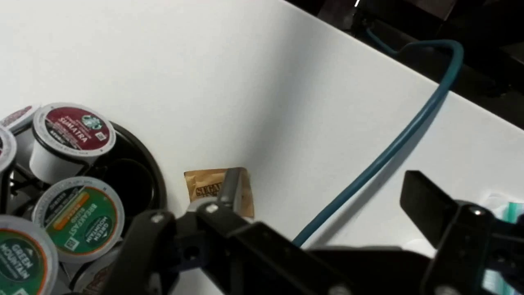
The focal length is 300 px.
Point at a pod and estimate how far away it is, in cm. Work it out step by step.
Pixel: (79, 209)
Edges: (57, 182), (105, 252)
Size in pixels = √((105 − 57)² + (252 − 182)²) = 85 px
Real size ≈ 5.0 cm
Distance = focal length × real size / size in pixels = 300 × 5.0 / 85 = 17.6 cm
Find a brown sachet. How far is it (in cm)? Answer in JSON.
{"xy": [204, 180], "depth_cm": 28.7}
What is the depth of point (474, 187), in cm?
26.5
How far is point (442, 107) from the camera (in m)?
0.255
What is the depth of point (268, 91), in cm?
26.8
